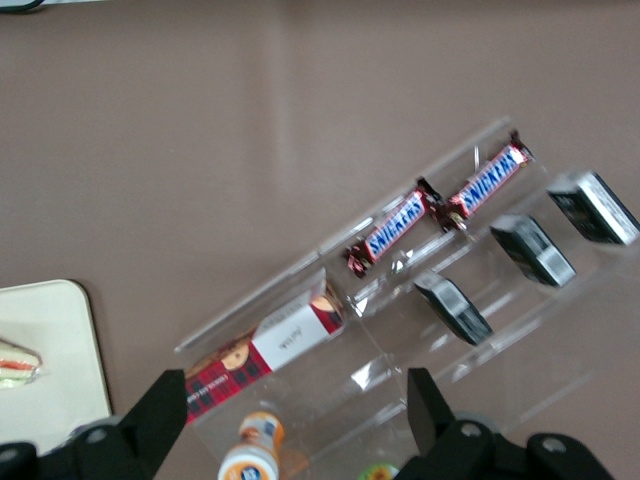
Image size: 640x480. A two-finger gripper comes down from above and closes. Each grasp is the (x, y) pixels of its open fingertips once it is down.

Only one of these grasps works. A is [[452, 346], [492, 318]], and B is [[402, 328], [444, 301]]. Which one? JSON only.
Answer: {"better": "A", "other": "finger_hits_object"}

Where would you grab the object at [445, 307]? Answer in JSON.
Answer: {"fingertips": [[429, 322], [471, 290]]}

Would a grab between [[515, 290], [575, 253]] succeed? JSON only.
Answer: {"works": true}

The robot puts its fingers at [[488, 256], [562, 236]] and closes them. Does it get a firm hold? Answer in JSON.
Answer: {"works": true}

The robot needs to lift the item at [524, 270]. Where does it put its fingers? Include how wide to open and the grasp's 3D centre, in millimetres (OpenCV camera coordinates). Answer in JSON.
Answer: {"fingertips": [[504, 272], [555, 229]], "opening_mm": 67, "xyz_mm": [210, 11, 391]}

